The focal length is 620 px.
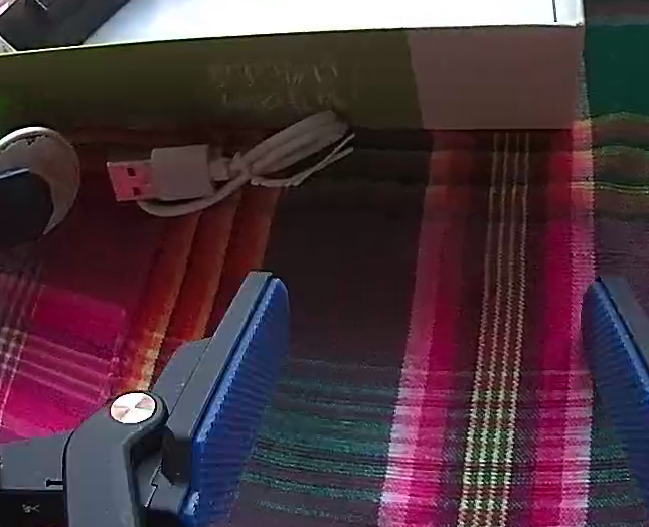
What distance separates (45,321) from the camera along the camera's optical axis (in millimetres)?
155

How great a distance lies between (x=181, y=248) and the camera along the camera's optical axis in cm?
15.5

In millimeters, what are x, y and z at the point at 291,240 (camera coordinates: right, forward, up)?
(-8, 148, 5)

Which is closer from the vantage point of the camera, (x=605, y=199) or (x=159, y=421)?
(x=159, y=421)

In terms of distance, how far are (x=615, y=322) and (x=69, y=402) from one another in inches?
4.86

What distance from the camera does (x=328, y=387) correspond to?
0.130 m

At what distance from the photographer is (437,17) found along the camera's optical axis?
0.167 metres

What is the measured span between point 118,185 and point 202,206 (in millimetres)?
22

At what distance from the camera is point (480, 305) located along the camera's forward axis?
129mm

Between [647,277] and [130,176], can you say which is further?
[130,176]

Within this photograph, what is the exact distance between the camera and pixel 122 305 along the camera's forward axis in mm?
152

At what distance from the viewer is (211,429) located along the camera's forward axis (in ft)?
0.277

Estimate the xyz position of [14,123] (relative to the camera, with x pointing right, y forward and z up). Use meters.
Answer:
(-0.093, 0.164, 0.036)

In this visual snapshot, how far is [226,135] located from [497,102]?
7.3 cm

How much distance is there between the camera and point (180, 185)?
149 millimetres

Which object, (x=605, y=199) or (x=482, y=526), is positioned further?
(x=605, y=199)
